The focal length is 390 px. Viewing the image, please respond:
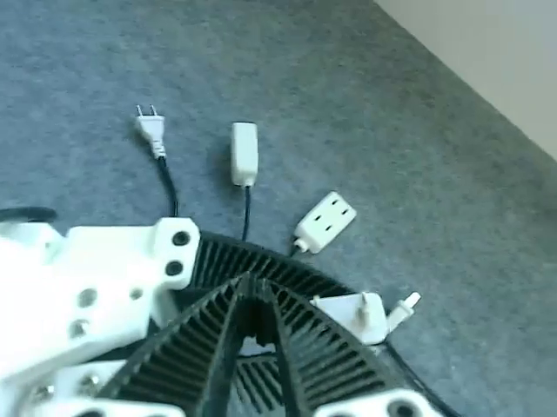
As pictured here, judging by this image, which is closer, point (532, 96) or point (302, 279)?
point (302, 279)

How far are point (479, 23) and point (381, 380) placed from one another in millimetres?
418

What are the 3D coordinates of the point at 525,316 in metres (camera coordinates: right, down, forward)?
(0.202, 0.092, 0.336)

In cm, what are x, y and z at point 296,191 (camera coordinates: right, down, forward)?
(0.7, -1.5, 34.0)

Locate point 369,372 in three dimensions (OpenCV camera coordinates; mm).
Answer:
(17, 33, 80)

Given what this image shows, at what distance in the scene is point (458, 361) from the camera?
0.309 metres

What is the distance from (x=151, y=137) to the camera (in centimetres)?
32.8

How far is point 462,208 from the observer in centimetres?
36.8

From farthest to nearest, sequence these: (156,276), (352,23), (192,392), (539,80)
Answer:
(352,23), (539,80), (156,276), (192,392)

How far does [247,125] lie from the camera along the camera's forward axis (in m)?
0.322

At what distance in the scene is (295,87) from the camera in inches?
15.21

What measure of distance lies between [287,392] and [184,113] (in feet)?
0.999

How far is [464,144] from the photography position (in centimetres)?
40.0

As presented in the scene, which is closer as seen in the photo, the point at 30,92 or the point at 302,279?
the point at 302,279

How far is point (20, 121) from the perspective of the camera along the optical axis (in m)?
0.314

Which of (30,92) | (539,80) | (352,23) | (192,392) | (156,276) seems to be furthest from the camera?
(352,23)

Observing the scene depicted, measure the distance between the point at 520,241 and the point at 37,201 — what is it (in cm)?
40.8

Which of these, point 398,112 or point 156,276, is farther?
point 398,112

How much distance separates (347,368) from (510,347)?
305 mm

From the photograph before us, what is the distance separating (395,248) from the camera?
0.338m

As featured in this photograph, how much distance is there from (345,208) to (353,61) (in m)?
0.183

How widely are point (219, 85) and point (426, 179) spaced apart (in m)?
0.214

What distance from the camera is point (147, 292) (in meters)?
0.125
